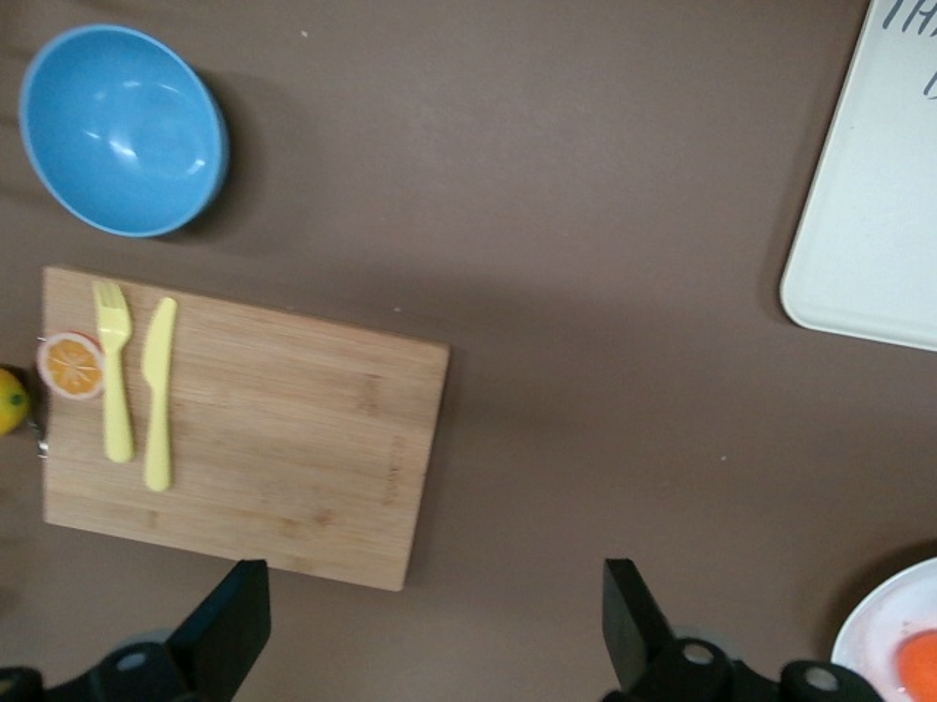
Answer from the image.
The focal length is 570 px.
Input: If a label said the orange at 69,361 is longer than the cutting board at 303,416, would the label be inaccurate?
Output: yes
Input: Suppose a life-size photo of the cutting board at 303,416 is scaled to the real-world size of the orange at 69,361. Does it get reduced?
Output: yes
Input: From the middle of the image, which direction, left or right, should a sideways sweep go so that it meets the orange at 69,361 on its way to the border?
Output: left
